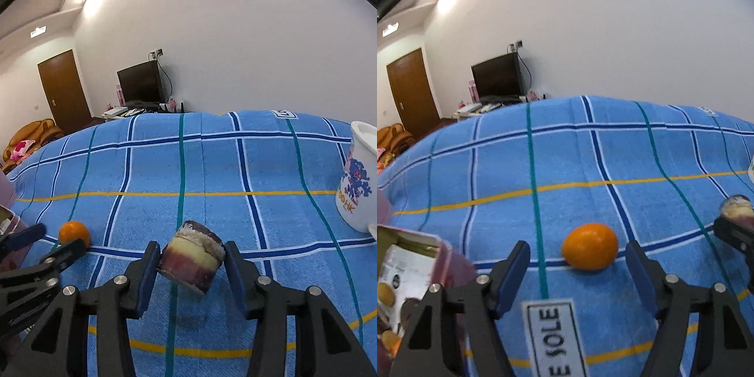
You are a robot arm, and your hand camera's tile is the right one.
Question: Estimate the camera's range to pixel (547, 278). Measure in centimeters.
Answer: 12.1 centimeters

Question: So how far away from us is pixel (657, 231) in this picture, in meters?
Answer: 0.140 meters

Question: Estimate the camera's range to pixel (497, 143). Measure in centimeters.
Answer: 20.8 centimeters

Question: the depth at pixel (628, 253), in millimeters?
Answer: 106 millimeters

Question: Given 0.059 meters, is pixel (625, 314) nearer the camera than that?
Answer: No

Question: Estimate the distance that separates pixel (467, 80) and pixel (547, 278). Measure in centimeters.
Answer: 274.5 centimeters

